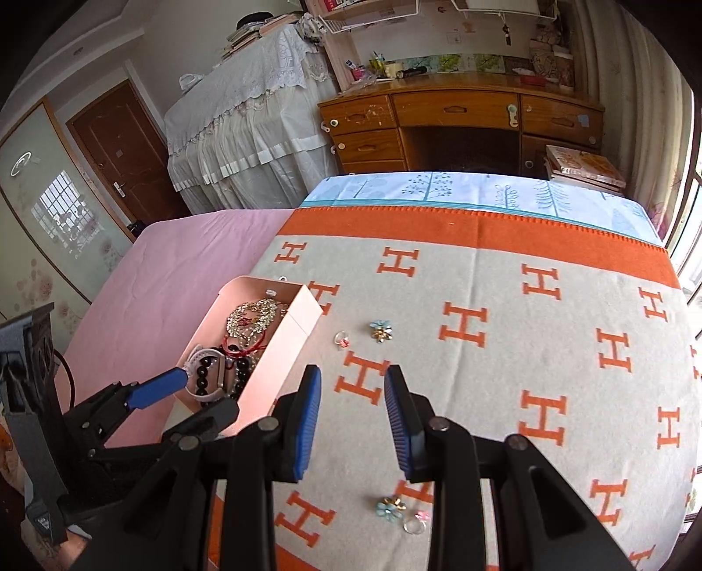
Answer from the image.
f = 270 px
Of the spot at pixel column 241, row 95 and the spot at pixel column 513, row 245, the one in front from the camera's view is the spot at pixel column 513, row 245.
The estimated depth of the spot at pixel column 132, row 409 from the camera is 14.6 cm.
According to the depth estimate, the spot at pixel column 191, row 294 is 67.7 cm from the camera.
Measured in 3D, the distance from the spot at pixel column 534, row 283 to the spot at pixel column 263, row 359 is 29.1 cm.
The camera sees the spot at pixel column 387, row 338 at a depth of 26.3 cm.
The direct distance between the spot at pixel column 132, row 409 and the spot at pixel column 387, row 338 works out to 24.4 cm.
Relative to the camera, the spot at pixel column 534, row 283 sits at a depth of 24.3 cm.
